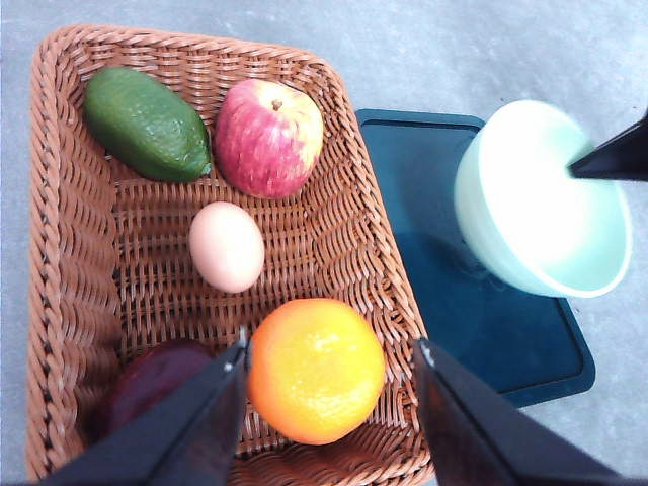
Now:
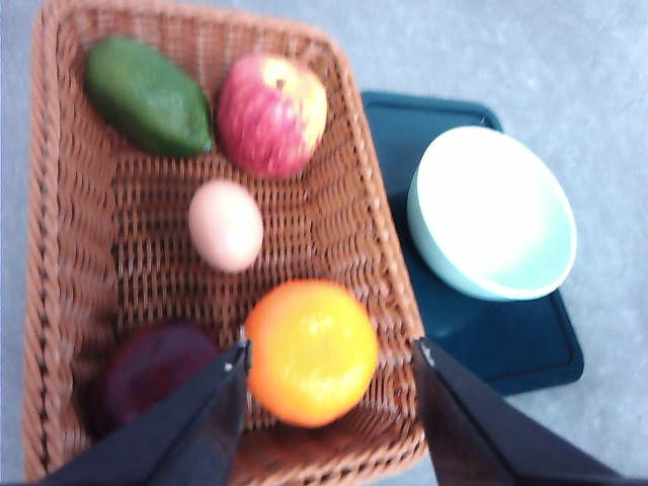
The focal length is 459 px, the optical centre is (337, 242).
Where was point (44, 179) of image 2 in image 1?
[44, 208]
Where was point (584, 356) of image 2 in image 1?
[595, 364]
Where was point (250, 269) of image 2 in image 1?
[253, 289]
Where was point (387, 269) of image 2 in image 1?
[390, 284]
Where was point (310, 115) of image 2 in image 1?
[306, 135]
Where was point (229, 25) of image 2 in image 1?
[224, 51]
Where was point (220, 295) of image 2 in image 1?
[223, 316]
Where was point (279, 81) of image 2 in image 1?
[275, 103]
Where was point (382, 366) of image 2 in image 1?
[390, 380]
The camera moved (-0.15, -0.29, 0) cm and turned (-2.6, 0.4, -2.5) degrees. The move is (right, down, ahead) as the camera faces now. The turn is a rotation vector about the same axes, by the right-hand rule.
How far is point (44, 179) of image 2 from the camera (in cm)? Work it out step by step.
In image 1: (44, 208)
Lens distortion: small
Corrected for the turn = (44, 208) rotated by (2.6, -0.4, 2.5) degrees = (40, 174)
Disparity in y = 174 - 179 = -5 px, too small to triangulate
Depth ≈ 22.5 cm
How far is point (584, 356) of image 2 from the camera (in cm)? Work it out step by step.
In image 1: (595, 364)
Lens distortion: small
Corrected for the turn = (595, 364) rotated by (2.6, -0.4, 2.5) degrees = (583, 352)
Disparity in y = 352 - 356 = -4 px, too small to triangulate
Depth ≈ 39.7 cm
